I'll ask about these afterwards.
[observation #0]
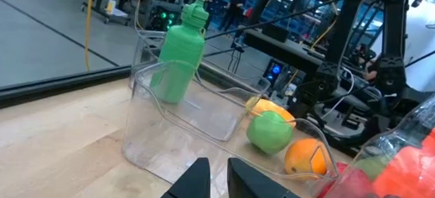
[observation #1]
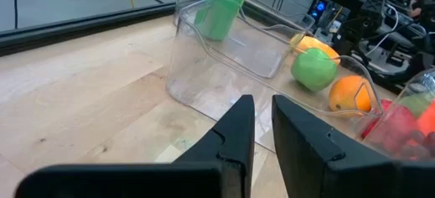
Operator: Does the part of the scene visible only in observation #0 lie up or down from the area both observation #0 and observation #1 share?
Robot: up
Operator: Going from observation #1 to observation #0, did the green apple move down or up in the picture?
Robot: down
